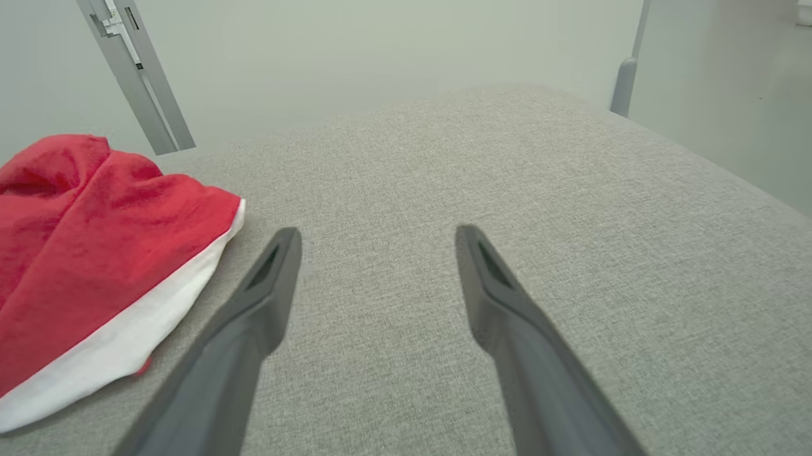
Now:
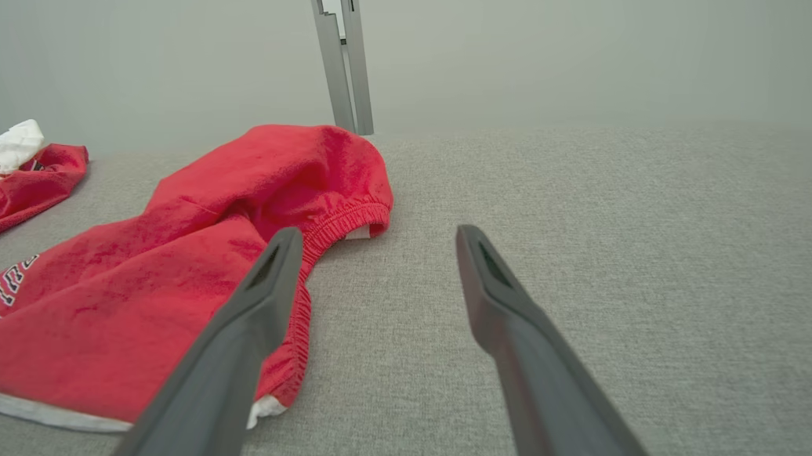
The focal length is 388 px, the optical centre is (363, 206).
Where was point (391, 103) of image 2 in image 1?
[206, 117]
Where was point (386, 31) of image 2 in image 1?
[180, 46]
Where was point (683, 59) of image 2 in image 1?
[450, 40]
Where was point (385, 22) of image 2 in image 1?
[176, 37]
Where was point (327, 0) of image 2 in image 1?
[106, 21]
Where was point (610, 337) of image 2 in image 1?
[340, 287]
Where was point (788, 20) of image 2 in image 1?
out of view
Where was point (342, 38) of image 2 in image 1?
[135, 58]
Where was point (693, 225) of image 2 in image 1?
[420, 178]
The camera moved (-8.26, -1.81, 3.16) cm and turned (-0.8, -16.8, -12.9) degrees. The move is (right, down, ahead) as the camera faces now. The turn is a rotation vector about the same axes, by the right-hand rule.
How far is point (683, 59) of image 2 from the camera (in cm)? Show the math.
In image 1: (450, 40)
Lens distortion: too large to triangulate
Estimated depth ≈ 61.0 cm
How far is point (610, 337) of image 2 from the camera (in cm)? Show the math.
In image 1: (340, 287)
Lens distortion: small
Corrected for the turn = (340, 287) rotated by (0.8, 16.8, 12.9) degrees = (437, 289)
Shift in x = 437 - 610 = -173 px
Pixels from centre = 437 - 363 = 74 px
Depth = (focal length · move right - pixels from centre · move ahead) / shift = (388 · (-8.26) - 74 · 3.16) / (-173) = (-3204.88 - 233.84) / (-173) = -3438.72 / (-173) = 19.9 cm
